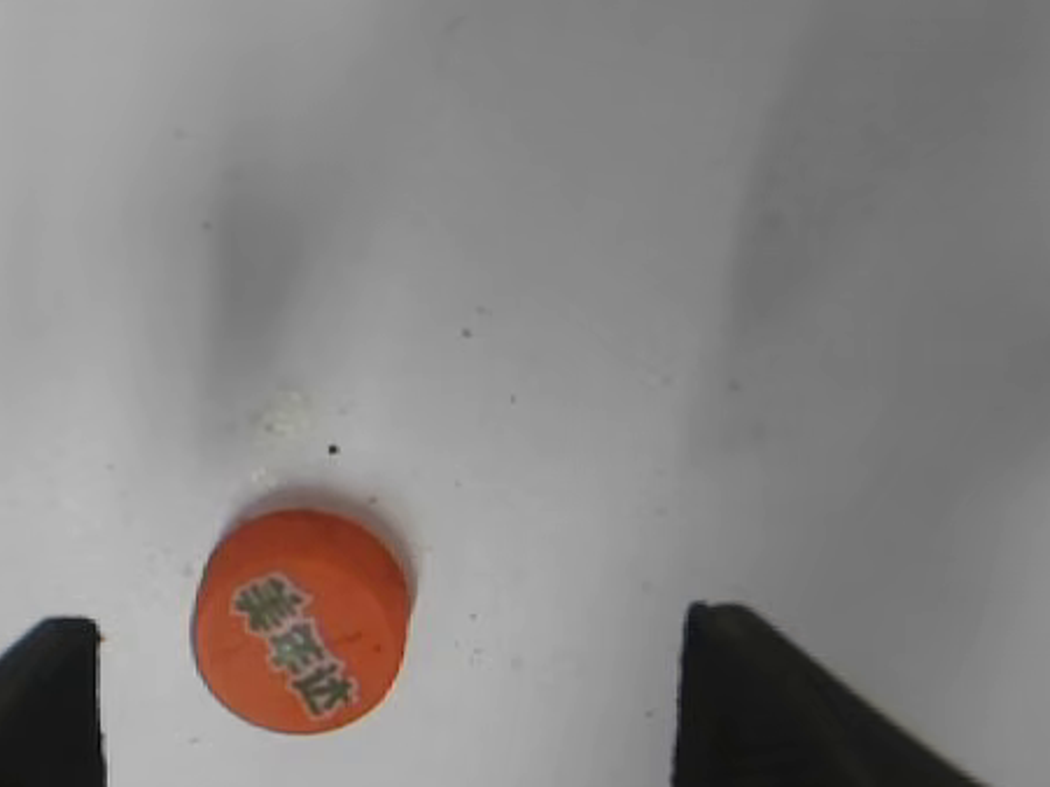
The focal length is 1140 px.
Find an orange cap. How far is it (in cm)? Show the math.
Pixel: (302, 601)
Edge pixels: (287, 732), (314, 512)
Apparent size = √((314 - 287)² + (732 - 512)²) = 222 px
Physical size ≈ 2.9 cm
Depth = focal length · physical size / apparent size = 1140 · 2.9 / 222 = 14.9 cm
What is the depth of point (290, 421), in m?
0.143
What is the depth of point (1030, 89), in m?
0.124
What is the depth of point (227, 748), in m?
0.163
